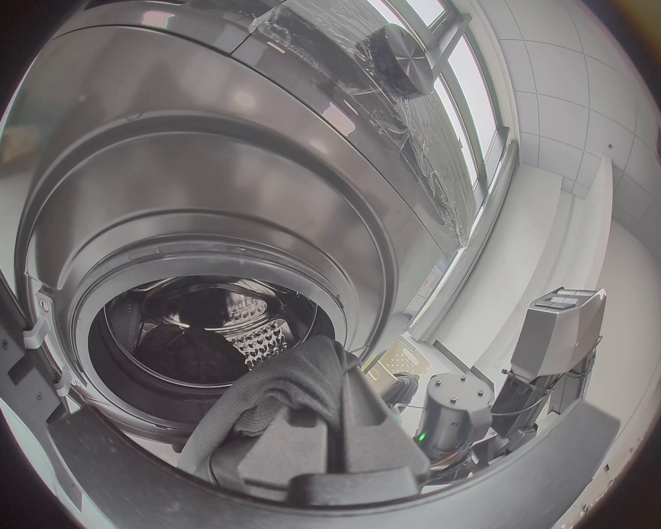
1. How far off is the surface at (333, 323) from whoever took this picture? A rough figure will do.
19 cm
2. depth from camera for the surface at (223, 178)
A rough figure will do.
8 cm
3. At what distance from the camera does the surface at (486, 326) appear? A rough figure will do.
156 cm
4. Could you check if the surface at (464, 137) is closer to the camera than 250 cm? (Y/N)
Y
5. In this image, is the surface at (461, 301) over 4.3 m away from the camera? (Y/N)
N
